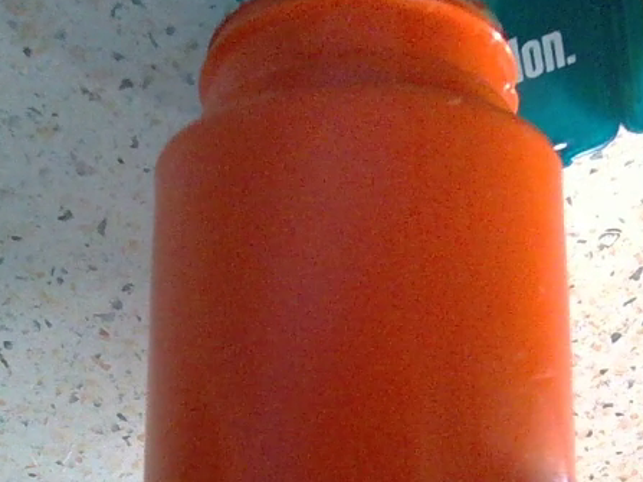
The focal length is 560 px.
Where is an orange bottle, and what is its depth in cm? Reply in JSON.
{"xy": [351, 357], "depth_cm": 5.6}
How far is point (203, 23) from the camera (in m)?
0.106
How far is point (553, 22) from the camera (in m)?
0.092
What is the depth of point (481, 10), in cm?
6.7
